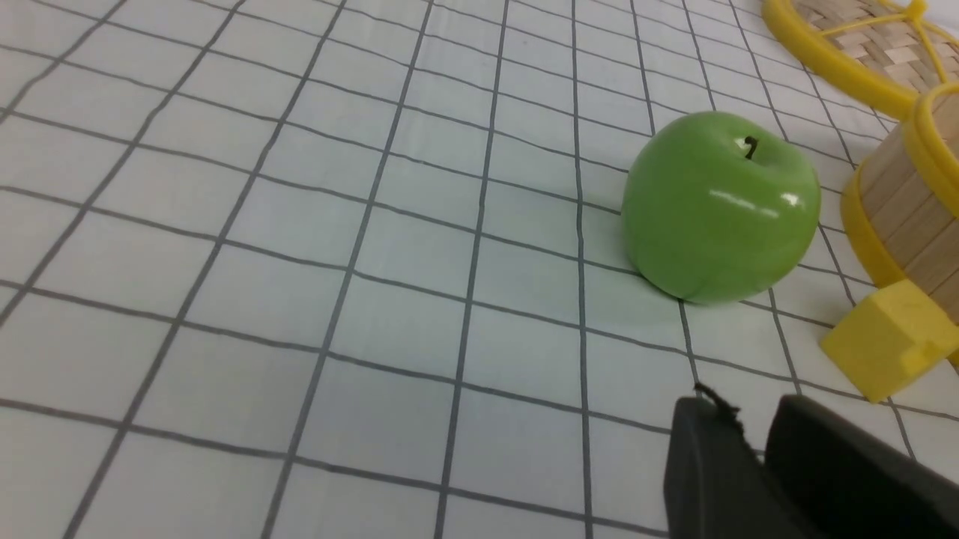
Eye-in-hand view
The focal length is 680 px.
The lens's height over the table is nineteen centimetres.
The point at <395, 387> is zero centimetres above the table.
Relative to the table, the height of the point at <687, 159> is six centimetres.
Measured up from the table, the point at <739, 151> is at seven centimetres.
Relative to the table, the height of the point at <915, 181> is five centimetres.
